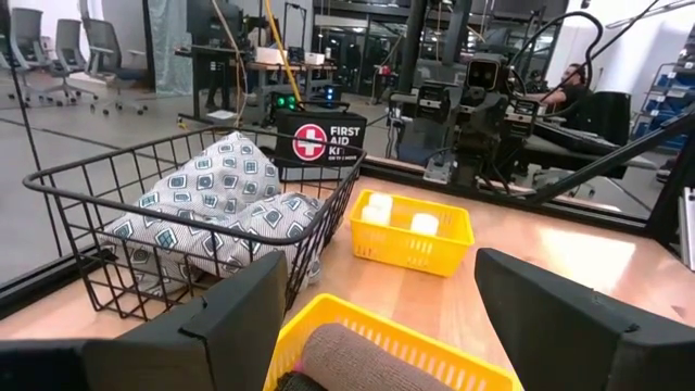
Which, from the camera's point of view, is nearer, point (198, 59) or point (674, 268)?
point (674, 268)

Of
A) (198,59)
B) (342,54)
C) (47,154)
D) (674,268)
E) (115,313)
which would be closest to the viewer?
(115,313)

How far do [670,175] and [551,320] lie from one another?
77.0 cm

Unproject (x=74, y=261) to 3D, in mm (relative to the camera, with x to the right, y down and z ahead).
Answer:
(-279, 63, 351)

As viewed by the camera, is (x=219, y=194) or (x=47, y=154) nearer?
(x=219, y=194)

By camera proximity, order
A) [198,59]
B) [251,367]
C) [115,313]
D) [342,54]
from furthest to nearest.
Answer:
[342,54], [198,59], [115,313], [251,367]

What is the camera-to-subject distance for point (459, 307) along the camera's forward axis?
38.9 centimetres

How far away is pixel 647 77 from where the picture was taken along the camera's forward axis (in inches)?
149.00

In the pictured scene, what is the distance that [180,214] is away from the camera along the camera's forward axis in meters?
0.332

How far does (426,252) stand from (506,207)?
35.9cm

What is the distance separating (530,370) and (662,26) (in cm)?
515.3

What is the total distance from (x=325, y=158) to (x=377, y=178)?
160 millimetres

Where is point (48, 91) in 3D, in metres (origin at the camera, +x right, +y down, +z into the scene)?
(-2.993, -1.063, 3.444)

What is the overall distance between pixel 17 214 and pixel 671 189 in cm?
258.8

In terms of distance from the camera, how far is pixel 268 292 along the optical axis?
0.087 metres

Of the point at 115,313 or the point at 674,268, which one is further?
the point at 674,268

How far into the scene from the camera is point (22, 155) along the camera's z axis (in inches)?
97.76

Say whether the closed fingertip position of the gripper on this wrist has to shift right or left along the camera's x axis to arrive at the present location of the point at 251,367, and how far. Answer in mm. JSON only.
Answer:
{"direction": "left", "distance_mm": 32}

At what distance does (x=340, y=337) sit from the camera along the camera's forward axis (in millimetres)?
251

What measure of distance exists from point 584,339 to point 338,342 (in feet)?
0.669

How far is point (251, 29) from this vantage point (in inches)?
131.42

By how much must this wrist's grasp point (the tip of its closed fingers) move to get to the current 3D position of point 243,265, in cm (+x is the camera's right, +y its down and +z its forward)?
(-10.5, 4.0, 20.3)

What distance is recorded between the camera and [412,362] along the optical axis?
0.864 feet

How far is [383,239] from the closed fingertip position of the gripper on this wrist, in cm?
32.9

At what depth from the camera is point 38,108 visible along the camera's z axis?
11.530ft

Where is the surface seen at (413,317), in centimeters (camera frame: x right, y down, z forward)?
(6.5, 12.3, 36.3)

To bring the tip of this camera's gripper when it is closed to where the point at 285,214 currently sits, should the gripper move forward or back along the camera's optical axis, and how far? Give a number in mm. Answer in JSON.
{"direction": "forward", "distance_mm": 228}
